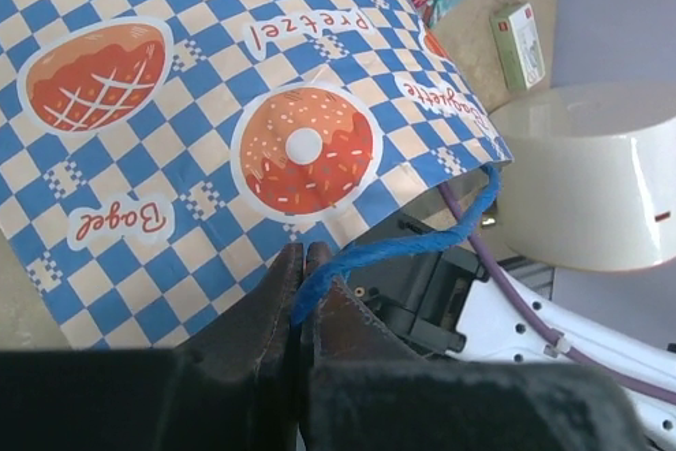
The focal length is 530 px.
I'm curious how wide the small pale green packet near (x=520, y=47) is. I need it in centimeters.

Around 6.2 cm across.

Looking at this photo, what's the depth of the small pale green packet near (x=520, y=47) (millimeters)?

It's about 732 mm away.

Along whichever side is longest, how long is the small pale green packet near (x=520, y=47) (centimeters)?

I make the small pale green packet near (x=520, y=47) about 12.1 cm.

